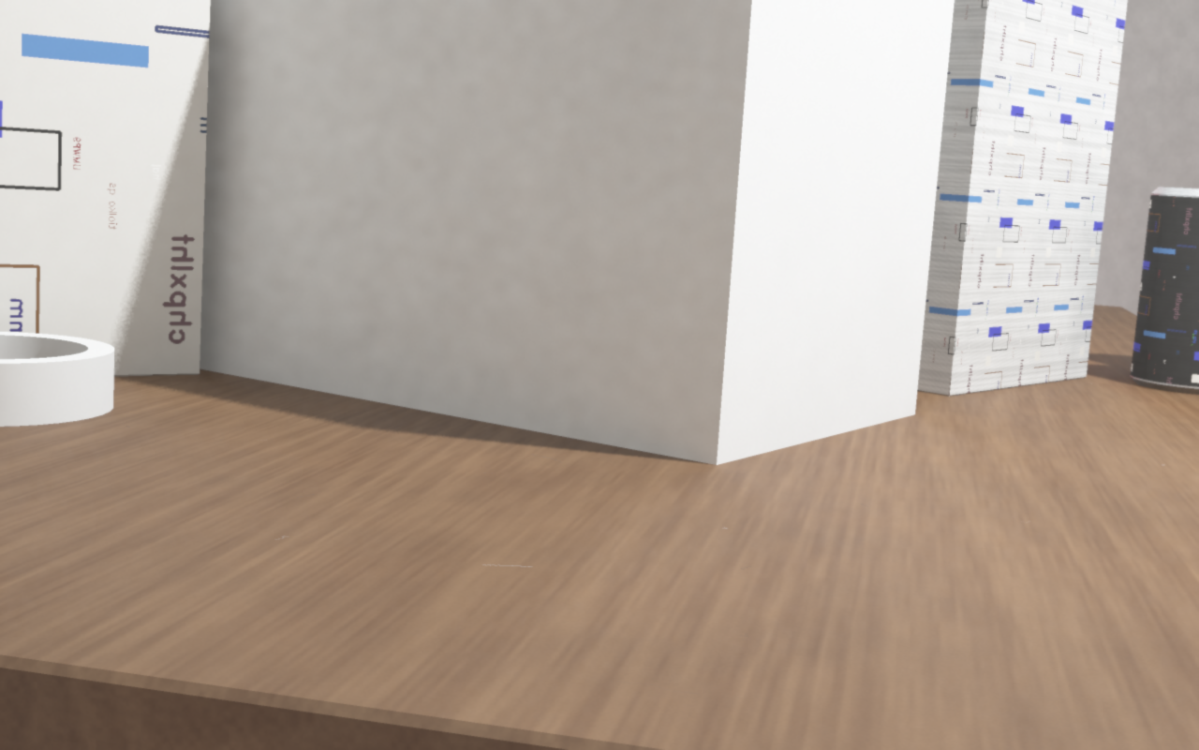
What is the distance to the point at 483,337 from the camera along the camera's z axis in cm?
63.9

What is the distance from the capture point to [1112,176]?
12.364 feet

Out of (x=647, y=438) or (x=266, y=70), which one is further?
(x=266, y=70)

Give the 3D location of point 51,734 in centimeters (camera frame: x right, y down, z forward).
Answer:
(-11.5, 7.6, 31.5)

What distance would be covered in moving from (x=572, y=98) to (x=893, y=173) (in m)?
0.167

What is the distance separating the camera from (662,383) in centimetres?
59.1

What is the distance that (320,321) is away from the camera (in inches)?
27.26

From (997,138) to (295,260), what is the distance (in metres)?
0.386

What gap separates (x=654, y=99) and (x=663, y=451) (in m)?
0.138

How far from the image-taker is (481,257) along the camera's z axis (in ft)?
2.089

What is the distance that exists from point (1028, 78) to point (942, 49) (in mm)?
144

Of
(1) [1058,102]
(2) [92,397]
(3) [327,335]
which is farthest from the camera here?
(1) [1058,102]

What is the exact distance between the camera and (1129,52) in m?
3.730

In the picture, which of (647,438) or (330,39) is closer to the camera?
(647,438)

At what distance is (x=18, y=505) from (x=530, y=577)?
16.1 cm

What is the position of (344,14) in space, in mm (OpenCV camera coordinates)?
(-114, -161, 670)

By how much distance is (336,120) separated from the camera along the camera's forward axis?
0.677 metres

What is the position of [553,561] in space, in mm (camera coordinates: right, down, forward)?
(-13, 52, 422)

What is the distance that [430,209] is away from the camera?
65.1 cm

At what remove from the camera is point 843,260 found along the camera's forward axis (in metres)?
0.652

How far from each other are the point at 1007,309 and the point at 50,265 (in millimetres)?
514

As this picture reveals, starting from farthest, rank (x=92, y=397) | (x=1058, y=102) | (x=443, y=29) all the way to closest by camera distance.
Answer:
(x=1058, y=102), (x=443, y=29), (x=92, y=397)

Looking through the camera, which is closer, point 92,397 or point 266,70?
point 92,397
